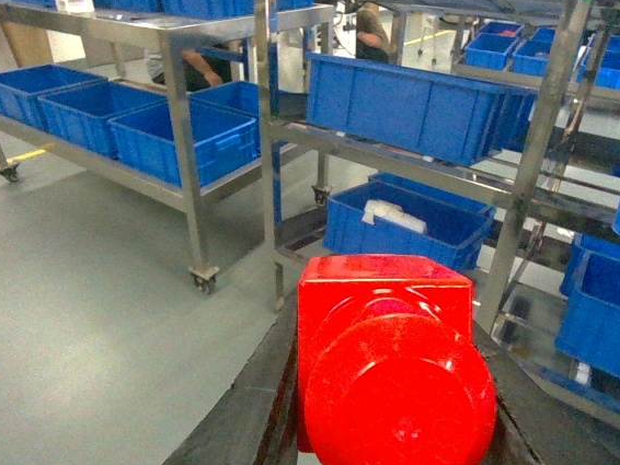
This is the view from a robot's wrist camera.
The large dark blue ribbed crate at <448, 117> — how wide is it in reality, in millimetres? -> Something like 173 millimetres.
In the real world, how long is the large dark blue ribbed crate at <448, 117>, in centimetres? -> It comes to about 51.0 centimetres.
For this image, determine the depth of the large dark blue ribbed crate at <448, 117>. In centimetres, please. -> It's about 93.9 centimetres away.
